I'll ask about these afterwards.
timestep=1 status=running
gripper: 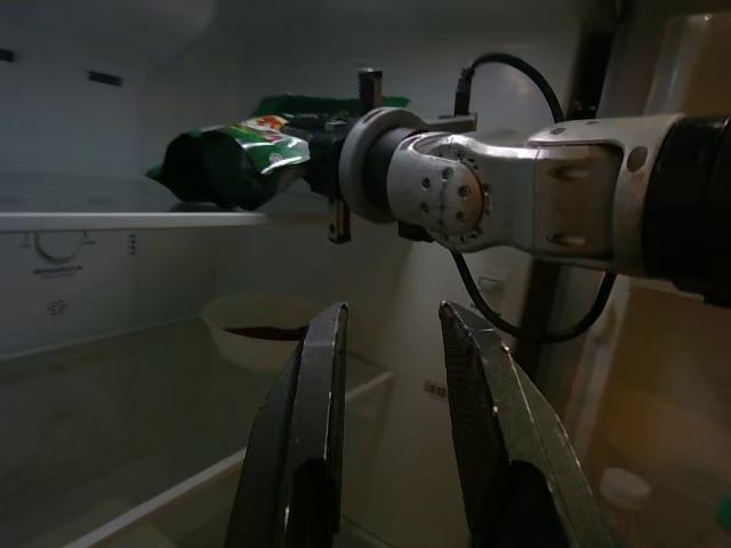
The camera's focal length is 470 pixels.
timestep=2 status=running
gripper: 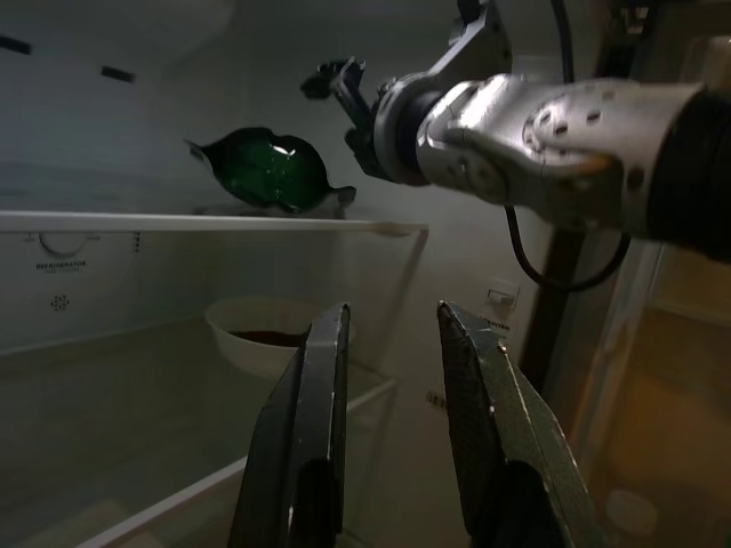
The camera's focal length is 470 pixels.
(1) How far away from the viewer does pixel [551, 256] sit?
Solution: About 38.9 centimetres.
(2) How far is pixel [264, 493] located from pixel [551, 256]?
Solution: About 36.8 centimetres.
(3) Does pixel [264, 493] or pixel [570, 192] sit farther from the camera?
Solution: Pixel [570, 192].
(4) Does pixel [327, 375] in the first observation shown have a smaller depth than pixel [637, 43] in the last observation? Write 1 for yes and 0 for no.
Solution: 1
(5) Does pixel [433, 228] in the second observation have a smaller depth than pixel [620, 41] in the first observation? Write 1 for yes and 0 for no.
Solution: 0
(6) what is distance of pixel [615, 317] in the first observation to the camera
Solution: About 34.5 centimetres.
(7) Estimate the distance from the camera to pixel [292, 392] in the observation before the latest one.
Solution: About 7.6 centimetres.
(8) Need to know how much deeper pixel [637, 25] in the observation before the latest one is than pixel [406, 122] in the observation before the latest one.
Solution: About 7.4 centimetres.
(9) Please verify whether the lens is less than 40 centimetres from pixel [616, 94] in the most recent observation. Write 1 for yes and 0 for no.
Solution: 1
